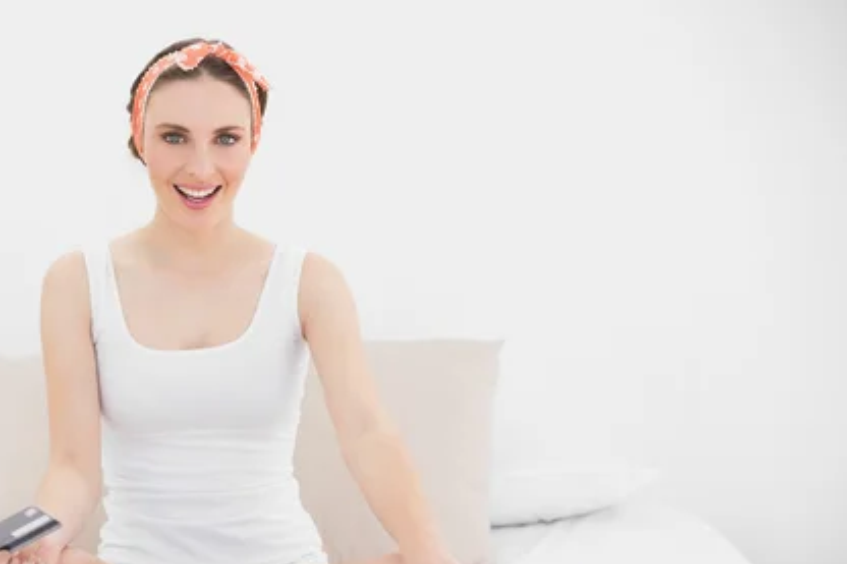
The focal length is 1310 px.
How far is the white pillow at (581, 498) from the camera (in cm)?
242.2
